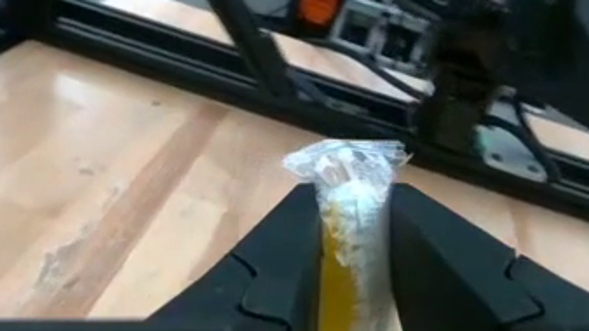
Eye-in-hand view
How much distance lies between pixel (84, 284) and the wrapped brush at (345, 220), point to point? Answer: Around 0.209 metres, point to point.
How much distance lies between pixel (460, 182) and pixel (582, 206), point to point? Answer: Around 0.096 metres, point to point.
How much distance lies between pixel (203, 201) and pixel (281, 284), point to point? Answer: Around 0.288 metres, point to point.
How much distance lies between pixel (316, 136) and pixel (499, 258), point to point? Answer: Around 0.375 metres, point to point.
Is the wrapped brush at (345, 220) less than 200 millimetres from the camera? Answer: yes
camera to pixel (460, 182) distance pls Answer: Maybe 0.444 metres.
